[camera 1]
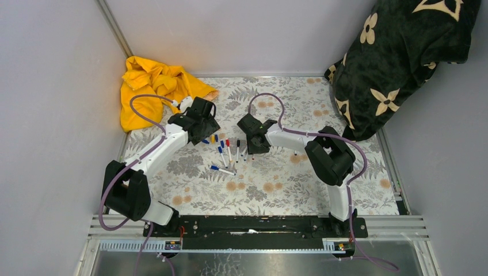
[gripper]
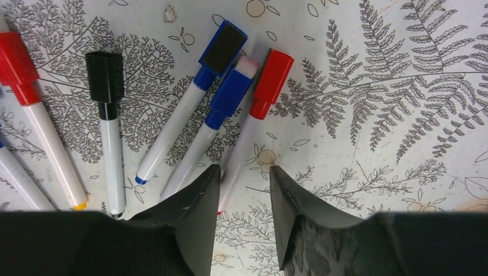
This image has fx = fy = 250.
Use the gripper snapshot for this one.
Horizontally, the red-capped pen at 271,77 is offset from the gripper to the right.
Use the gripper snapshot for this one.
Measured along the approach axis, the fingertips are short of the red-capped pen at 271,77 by 1.8 centimeters.
